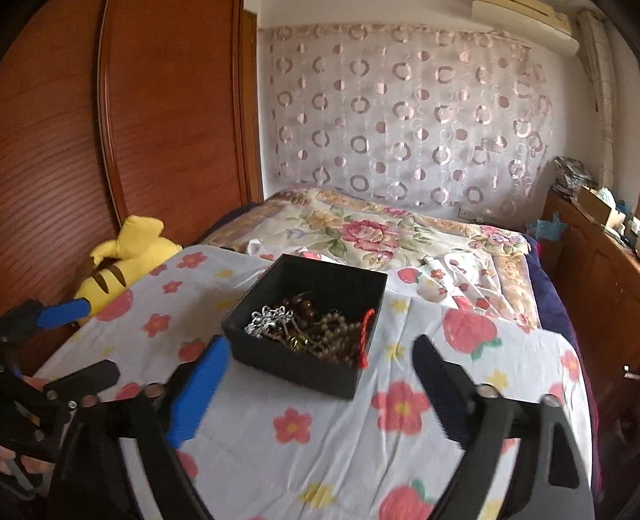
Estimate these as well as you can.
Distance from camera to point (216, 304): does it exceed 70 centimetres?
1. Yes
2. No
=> 2.
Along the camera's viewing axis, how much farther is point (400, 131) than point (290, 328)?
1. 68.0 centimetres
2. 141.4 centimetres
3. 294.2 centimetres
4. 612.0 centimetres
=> 2.
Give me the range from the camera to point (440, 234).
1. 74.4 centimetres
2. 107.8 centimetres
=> 2.
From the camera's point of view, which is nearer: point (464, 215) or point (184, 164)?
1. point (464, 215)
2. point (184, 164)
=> 2.
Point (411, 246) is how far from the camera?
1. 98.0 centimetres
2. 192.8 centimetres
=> 1.
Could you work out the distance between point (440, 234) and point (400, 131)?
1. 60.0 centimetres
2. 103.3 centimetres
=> 2.
